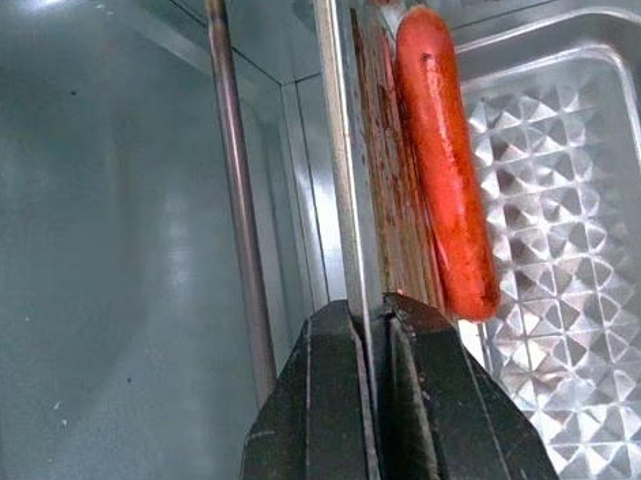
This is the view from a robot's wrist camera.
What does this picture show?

It shows dark gripper jaws around a thin metal edge, with a reddish sausage and a patterned silver metal surface to the right.

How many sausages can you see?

Just one

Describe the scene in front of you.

My dark gripper jaws are closed around a thin upright metal edge. To the right of it, a reddish-orange sausage lies beside a silver surface with a raised pyramid pattern. On the left there is a smooth grey metal surface with a thin metal rod running above it.

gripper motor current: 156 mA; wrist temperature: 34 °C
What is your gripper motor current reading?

My gripper motor current is 156 mA.

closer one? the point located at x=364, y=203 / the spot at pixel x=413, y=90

Between the point located at x=364, y=203 and the spot at pixel x=413, y=90, the lens is nearest to the point located at x=364, y=203.

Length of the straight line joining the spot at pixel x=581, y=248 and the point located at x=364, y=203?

The distance of the spot at pixel x=581, y=248 from the point located at x=364, y=203 is about 18 cm.

